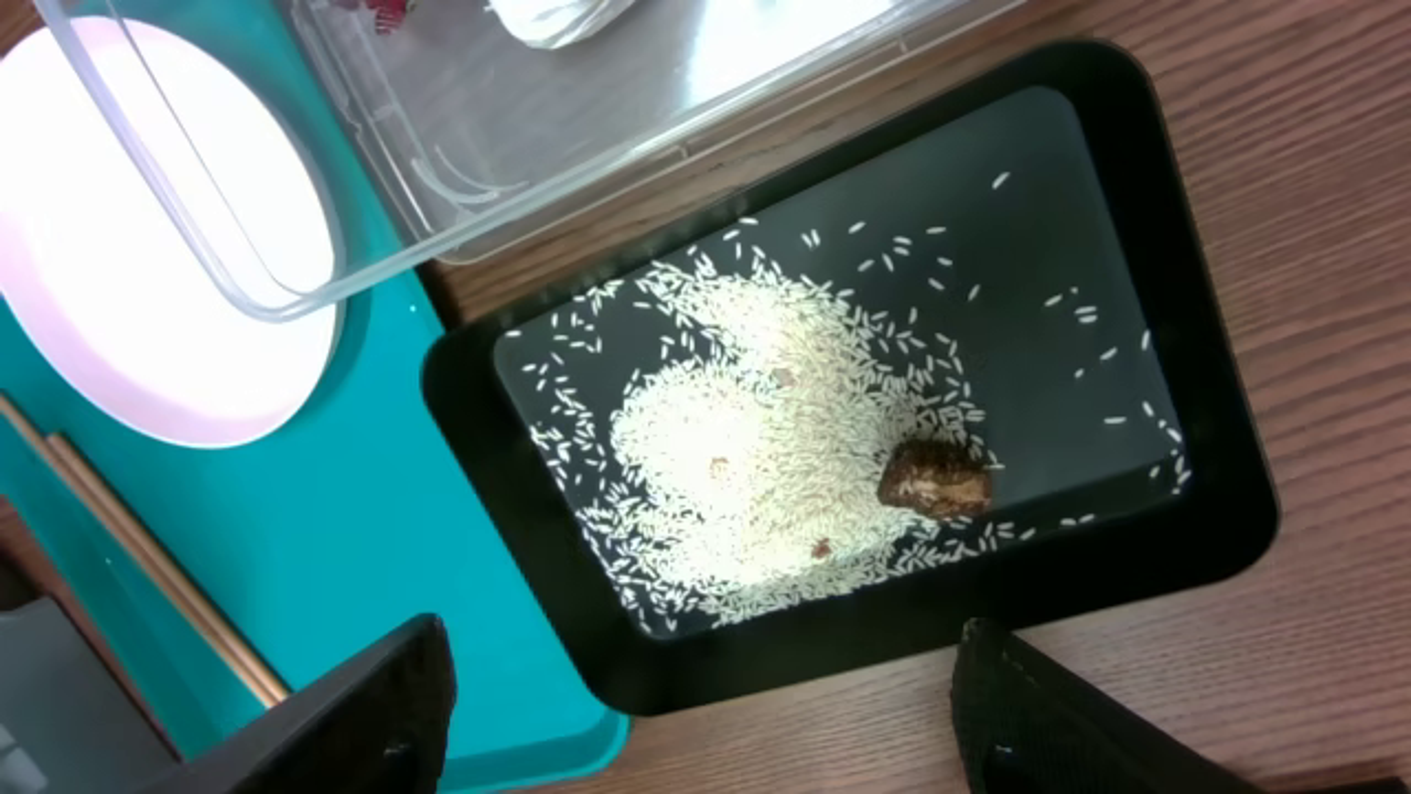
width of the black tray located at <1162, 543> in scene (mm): 275
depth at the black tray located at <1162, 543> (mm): 270
